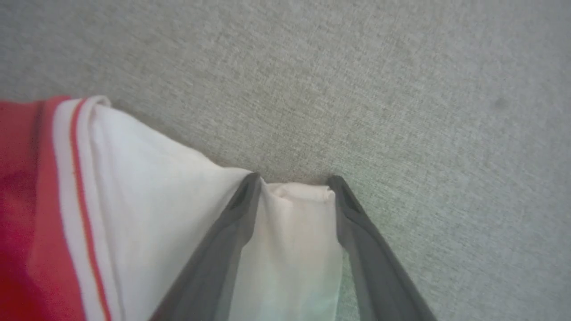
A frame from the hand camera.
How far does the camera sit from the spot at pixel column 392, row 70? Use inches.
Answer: 3.9
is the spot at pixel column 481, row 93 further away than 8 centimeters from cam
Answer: Yes.
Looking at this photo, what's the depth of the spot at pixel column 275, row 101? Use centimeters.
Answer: 9.0
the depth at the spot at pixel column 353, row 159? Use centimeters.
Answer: 9.5
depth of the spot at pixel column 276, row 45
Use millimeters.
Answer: 91
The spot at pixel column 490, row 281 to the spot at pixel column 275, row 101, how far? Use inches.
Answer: 5.5
